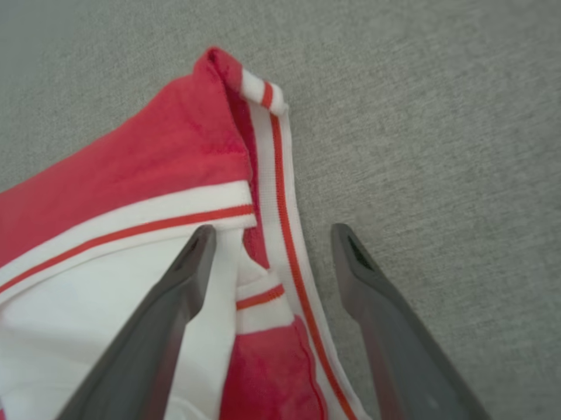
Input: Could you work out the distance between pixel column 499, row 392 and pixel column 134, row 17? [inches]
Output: around 10.0 inches
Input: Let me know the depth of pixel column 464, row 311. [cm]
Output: around 10.3 centimeters
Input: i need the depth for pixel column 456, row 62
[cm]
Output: around 11.5 centimeters
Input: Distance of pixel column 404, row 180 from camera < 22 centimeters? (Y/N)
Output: Y
